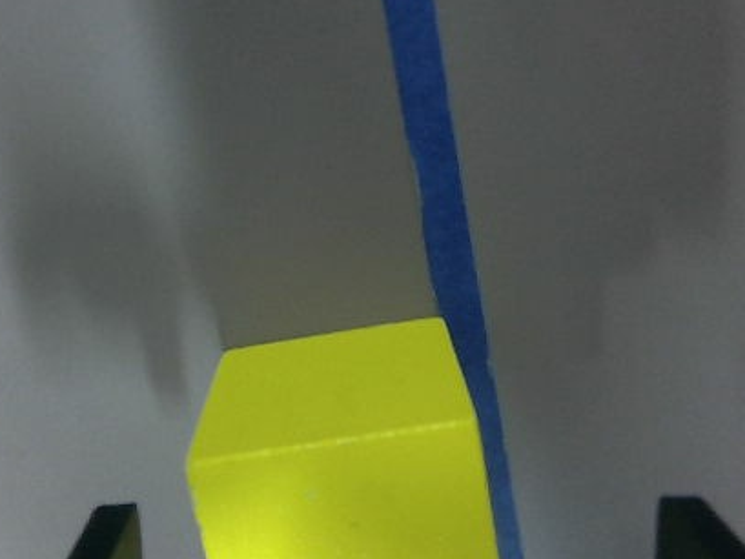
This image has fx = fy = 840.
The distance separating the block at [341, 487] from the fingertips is 25 millimeters.
